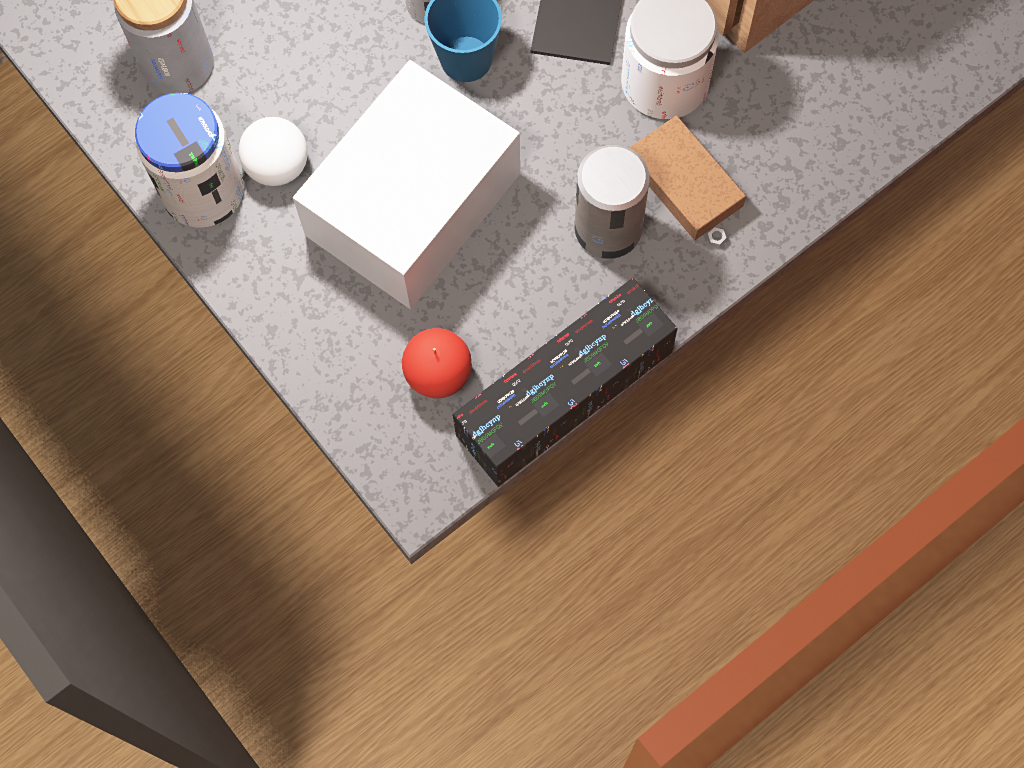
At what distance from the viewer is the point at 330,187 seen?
1.579 meters

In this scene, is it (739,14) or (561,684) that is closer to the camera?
(739,14)

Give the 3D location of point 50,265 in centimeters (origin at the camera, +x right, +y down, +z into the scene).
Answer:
(-64.2, -16.5, 236.3)

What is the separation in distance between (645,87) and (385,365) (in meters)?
0.368

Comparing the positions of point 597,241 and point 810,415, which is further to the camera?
point 810,415

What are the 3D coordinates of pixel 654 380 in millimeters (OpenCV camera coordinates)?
(193, -5, 2299)

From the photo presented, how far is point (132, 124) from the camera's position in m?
1.703

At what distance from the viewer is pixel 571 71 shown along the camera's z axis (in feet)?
5.628

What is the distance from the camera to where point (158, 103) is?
1557 mm

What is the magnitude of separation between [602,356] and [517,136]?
0.745 feet

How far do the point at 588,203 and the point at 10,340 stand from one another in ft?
3.591

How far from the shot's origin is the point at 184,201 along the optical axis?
1603 mm

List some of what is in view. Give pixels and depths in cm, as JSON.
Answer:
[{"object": "jar", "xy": [189, 159], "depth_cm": 153.9}]

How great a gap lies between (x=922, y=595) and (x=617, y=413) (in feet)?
1.517

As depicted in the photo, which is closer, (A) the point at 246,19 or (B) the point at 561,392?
(B) the point at 561,392

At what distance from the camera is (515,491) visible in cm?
225.3

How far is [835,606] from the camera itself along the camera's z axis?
955mm

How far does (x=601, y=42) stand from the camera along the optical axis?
1.718 m
